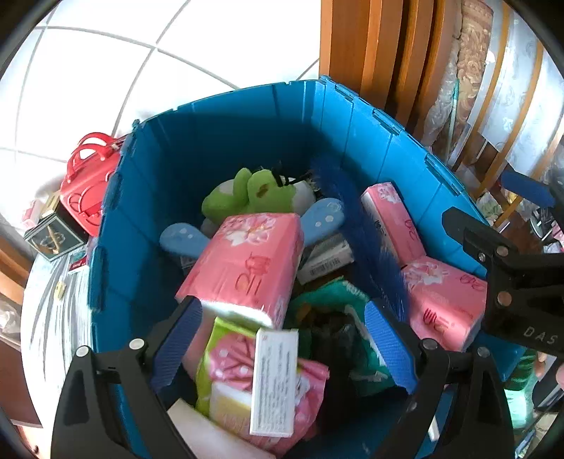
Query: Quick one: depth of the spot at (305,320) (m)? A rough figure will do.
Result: 0.19 m
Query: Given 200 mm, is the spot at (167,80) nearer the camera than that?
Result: No
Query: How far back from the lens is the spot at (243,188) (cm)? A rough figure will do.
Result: 30 cm
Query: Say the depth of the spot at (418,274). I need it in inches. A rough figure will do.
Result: 8 in
